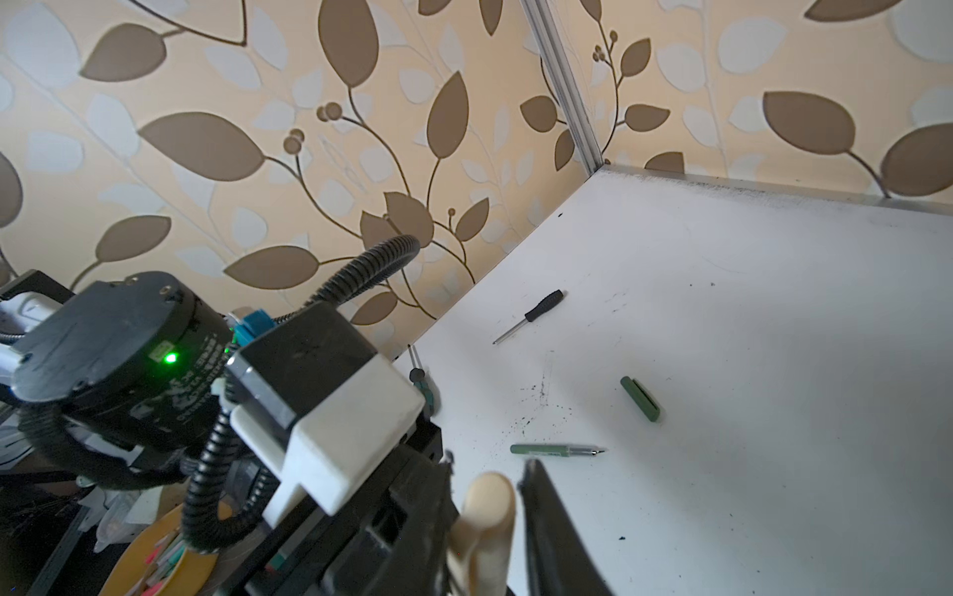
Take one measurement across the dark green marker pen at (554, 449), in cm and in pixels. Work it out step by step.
Actual size ≈ 11.9 cm
Edge pixels: (509, 449), (605, 451)
Size in pixels = √((605 − 509)² + (451 − 449)²) = 96 px
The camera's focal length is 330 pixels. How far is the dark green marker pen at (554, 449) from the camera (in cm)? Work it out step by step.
Distance = focal length × actual size ÷ size in pixels = 330 × 11.9 ÷ 96 = 40.9 cm
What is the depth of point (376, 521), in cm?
13.5
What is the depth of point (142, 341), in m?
0.12
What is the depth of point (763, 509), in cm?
28.4
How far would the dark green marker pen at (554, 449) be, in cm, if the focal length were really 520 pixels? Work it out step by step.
Distance = focal length × actual size ÷ size in pixels = 520 × 11.9 ÷ 96 = 64.5 cm
